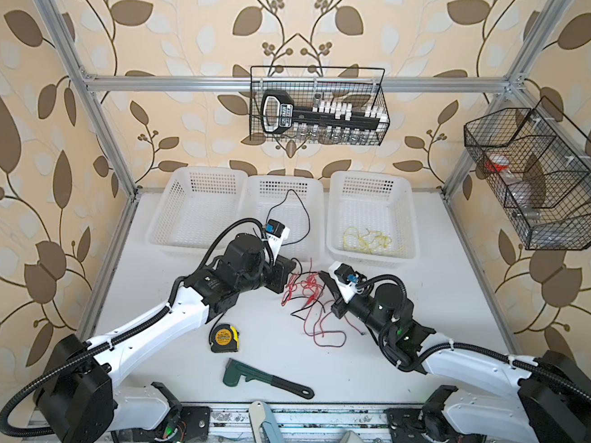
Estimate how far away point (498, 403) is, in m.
0.559
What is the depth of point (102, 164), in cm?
108.8
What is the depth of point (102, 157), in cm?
108.7
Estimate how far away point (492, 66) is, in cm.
90.7
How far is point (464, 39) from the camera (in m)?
0.853
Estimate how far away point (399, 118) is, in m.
1.025
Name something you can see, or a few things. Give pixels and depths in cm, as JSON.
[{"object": "yellow cable", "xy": [373, 242], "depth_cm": 105.8}, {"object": "black socket set holder", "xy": [279, 112], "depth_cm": 85.3}, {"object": "red item in wire basket", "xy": [490, 164], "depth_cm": 83.3}, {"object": "green black pipe wrench", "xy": [235, 369], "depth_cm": 81.9}, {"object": "yellow black tape measure", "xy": [225, 338], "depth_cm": 85.2}]
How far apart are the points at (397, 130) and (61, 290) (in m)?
1.082
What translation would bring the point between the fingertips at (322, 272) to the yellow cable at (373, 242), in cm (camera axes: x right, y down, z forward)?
20.3, -5.9, 25.5
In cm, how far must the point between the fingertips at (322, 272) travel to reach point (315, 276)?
2.2
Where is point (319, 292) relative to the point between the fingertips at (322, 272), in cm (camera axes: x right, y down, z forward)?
0.4, 6.4, 7.0
